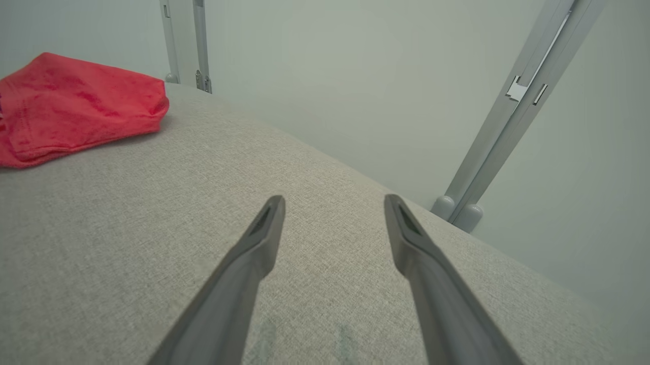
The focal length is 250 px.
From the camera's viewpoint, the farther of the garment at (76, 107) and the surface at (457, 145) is the surface at (457, 145).
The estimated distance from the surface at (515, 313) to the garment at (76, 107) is 45.0 centimetres.
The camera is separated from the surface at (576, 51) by 35.0 centimetres.
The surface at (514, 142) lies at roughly 44.0 centimetres from the camera.
